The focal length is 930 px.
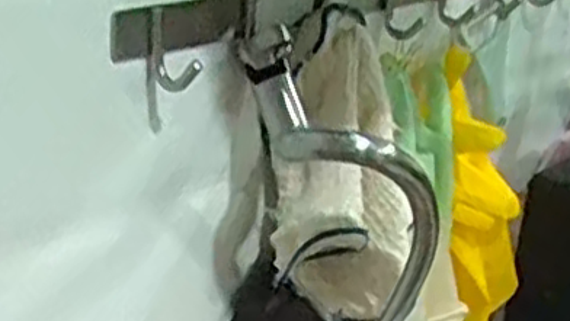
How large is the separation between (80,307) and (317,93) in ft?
0.719

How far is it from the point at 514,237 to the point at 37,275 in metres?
0.526

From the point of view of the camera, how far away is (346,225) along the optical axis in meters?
0.631

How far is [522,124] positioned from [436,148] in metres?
0.285

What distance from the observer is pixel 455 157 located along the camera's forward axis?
0.782 metres

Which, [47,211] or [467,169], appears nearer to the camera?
[47,211]

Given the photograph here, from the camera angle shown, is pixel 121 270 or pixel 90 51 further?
pixel 121 270

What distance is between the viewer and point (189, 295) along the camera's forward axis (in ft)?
2.184

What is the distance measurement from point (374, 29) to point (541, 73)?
37.4 centimetres

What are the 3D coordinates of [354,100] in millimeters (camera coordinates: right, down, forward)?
(49, -42, 656)

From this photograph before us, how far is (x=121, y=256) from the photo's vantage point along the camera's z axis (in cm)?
59.6

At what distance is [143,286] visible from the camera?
62.5cm

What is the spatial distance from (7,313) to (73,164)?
0.093 meters

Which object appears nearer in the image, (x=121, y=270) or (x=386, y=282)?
(x=121, y=270)

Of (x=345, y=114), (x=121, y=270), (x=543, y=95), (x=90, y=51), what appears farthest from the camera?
(x=543, y=95)

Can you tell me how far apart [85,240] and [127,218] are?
0.107 feet

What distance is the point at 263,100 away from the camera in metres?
0.608

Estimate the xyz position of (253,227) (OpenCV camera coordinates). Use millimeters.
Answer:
(-23, 49, 685)

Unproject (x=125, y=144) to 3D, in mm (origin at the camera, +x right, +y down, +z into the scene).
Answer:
(-96, -10, 565)

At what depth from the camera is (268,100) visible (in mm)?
606

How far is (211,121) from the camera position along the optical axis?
61.9 centimetres

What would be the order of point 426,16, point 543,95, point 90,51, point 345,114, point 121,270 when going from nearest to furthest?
point 90,51 < point 121,270 < point 345,114 < point 426,16 < point 543,95

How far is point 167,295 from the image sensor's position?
0.646m
